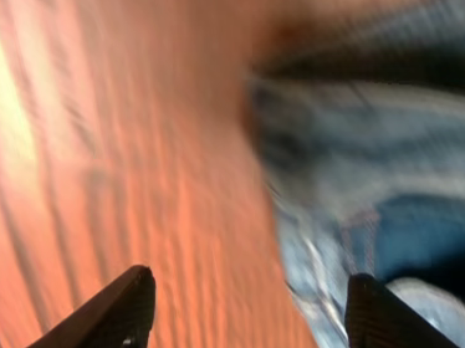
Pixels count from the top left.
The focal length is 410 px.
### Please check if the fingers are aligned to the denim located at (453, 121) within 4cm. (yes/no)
No.

